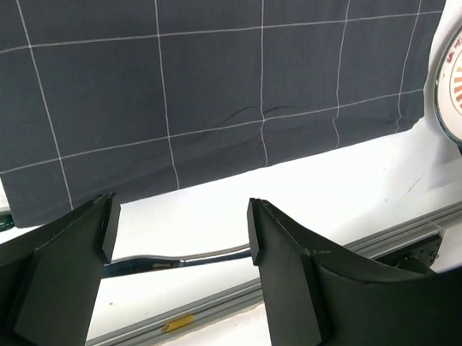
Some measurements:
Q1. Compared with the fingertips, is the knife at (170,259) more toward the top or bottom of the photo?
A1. Bottom.

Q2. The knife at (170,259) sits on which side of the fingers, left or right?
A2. Left.

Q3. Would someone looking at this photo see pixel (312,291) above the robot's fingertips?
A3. No.

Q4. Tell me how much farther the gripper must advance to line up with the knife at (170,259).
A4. About 0.078 m.

